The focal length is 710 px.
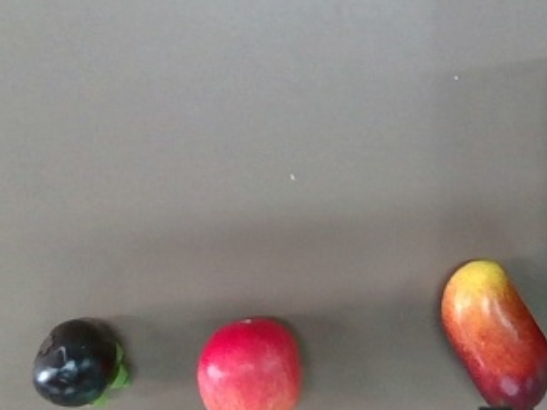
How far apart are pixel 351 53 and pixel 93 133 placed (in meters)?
0.204

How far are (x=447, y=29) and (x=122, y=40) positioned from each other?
24.2 centimetres

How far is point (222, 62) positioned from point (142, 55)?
0.060 m

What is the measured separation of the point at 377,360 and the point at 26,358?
0.281 m

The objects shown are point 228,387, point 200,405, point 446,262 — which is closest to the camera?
point 228,387

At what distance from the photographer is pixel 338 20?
1.678 feet

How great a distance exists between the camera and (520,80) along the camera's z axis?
1.684 ft

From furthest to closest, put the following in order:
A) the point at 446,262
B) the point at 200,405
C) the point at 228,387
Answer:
the point at 200,405, the point at 446,262, the point at 228,387

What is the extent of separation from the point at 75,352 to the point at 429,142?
303mm

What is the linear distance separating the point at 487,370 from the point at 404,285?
0.089m

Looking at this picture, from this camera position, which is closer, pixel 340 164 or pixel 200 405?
pixel 340 164

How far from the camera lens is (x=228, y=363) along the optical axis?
1.665 feet

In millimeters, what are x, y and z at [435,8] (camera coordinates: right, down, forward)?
(120, -146, 505)

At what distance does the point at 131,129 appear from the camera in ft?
1.767

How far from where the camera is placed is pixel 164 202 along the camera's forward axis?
0.548 m

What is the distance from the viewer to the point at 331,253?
549 millimetres

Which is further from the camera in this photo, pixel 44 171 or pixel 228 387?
pixel 44 171

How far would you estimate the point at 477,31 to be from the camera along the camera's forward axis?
507 millimetres

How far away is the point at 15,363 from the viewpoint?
58.6 cm

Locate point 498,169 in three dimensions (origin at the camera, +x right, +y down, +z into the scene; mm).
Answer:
(173, -27, 528)

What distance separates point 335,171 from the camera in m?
0.535

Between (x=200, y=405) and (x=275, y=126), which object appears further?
(x=200, y=405)

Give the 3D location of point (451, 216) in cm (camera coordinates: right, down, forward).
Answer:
(13.8, 0.9, 53.8)
